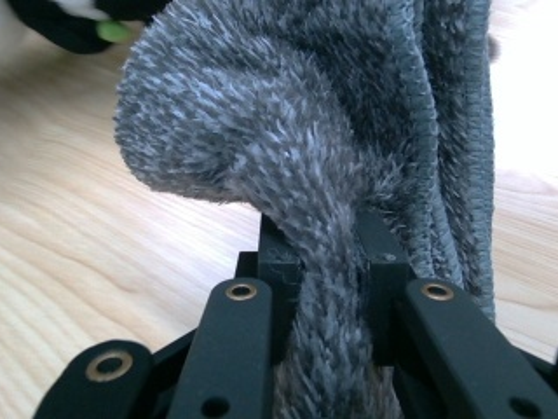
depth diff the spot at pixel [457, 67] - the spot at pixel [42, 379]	-0.083 m
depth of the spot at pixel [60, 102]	0.287 m
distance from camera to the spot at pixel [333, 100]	0.087 m
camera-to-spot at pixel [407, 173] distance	0.092 m
